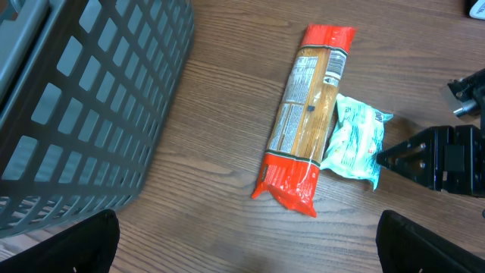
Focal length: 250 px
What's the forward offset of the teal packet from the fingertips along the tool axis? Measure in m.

roughly 0.237 meters

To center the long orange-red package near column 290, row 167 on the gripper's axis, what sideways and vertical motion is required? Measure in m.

right: 0.063 meters, then down: 0.109 meters

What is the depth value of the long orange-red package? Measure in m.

roughly 0.329 meters

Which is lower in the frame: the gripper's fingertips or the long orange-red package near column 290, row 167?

the gripper's fingertips

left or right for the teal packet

right

